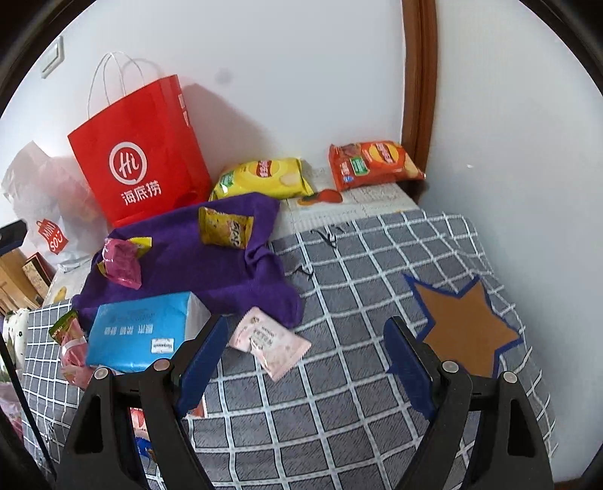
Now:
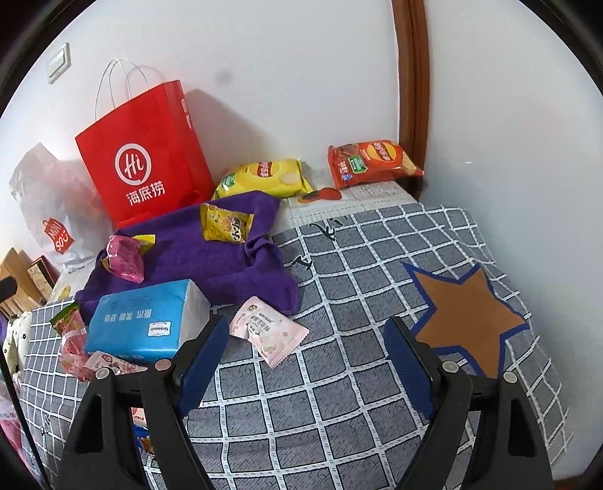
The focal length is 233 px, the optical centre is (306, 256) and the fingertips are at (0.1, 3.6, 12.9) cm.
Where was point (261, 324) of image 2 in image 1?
[263, 338]
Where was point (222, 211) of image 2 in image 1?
[221, 216]
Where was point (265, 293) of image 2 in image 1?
[266, 304]
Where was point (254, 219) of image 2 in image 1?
[254, 224]
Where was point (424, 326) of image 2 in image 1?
[423, 341]
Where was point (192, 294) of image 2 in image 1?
[194, 308]
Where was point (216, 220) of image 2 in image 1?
[215, 225]
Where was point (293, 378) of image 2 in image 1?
[296, 391]
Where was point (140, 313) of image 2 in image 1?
[142, 327]
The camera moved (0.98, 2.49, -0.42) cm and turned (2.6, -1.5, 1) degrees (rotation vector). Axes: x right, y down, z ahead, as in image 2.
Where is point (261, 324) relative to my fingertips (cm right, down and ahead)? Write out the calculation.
In image 1: (263, 338)
Lens distortion: too large to triangulate
Depth ≈ 22.0 cm
Right of the camera ≈ -4.4 cm
Down from the camera ≈ 6.7 cm
Offset = (right, down, depth) − fingertips = (-4.4, 6.7, 22.0) − (0.1, 3.6, 12.9) = (-4.5, 3.1, 9.1) cm
Between the fingers? no
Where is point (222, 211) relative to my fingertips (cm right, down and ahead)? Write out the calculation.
In image 1: (221, 216)
Lens distortion: small
With the camera's turn undone = (221, 216) rotated by (-2.6, 1.5, -1) degrees = (228, 229)
Parallax in y = 229 − 211 = 18 px
Pixels from centre = 229 − 256 = -27 px
Depth = (focal length × move down − pixels from centre × move ahead) ÷ parallax = (233 × 2.49 − (-27) × (-0.42)) ÷ 18 = (580.17 − 11.34) ÷ 18 = 568.83 ÷ 18 = 31.6 cm
Right of the camera ≈ -12.0 cm
Down from the camera ≈ -6.5 cm
Offset = (right, down, depth) − fingertips = (-12.0, -6.5, 31.6) − (0.1, 3.6, 12.9) = (-12.1, -10.1, 18.7) cm
Between the fingers? no
